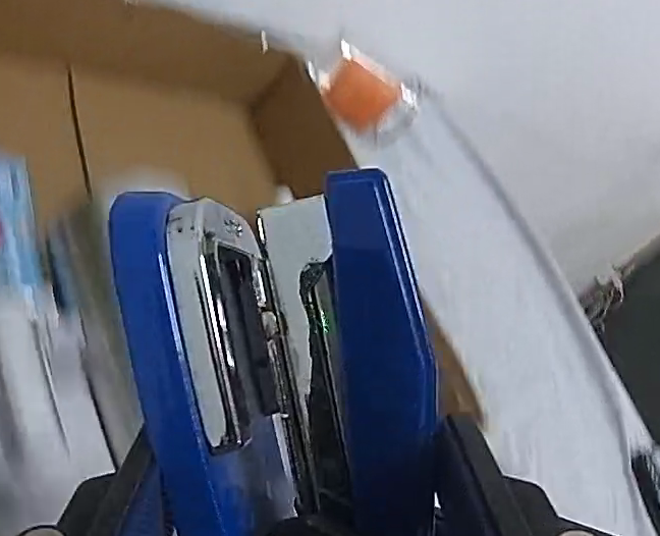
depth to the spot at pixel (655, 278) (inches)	85.9
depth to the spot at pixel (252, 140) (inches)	19.4
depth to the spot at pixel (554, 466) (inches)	20.0
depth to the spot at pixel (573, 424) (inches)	22.6
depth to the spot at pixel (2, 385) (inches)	8.7
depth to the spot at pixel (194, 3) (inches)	22.9
